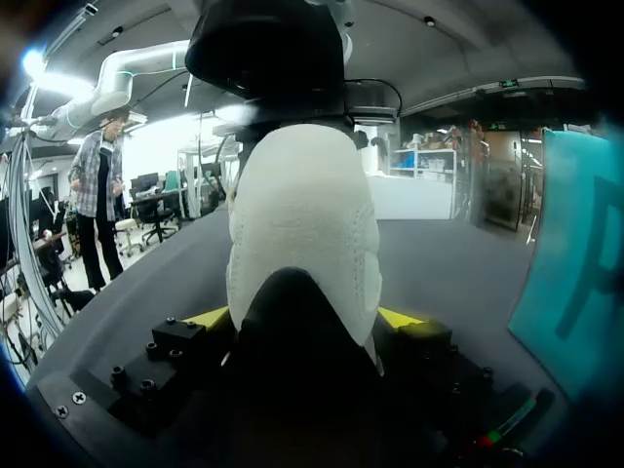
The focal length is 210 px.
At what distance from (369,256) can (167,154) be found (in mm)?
5064

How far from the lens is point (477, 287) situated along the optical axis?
0.16 m

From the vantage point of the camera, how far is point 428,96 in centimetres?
291.1

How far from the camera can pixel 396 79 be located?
304.4cm

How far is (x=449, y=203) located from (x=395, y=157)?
4727 millimetres

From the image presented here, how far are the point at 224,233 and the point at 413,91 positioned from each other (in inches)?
187.74

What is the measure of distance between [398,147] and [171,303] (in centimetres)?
543.9

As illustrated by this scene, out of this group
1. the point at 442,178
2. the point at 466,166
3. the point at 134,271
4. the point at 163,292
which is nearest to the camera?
the point at 163,292

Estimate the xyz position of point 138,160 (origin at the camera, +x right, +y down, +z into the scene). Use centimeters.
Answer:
(-378.4, -173.5, 331.3)

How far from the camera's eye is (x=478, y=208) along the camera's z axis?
8.246 ft

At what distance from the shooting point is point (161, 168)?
12.280ft

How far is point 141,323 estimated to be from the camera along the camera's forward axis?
11.9 centimetres

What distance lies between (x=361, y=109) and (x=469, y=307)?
0.18 meters

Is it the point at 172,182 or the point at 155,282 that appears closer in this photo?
the point at 155,282

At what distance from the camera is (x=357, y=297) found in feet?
0.25

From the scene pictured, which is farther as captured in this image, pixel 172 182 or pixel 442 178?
pixel 442 178

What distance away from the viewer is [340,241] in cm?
7.3

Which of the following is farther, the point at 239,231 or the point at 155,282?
the point at 155,282

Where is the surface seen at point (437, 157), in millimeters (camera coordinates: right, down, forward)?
(2365, -1415, 2934)

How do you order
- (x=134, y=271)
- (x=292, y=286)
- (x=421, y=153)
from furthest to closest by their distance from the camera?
(x=421, y=153) > (x=134, y=271) > (x=292, y=286)

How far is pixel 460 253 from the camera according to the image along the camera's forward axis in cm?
24.9

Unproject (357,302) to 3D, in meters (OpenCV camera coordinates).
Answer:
(0.021, 0.026, 0.077)

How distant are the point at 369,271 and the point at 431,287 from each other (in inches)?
5.64
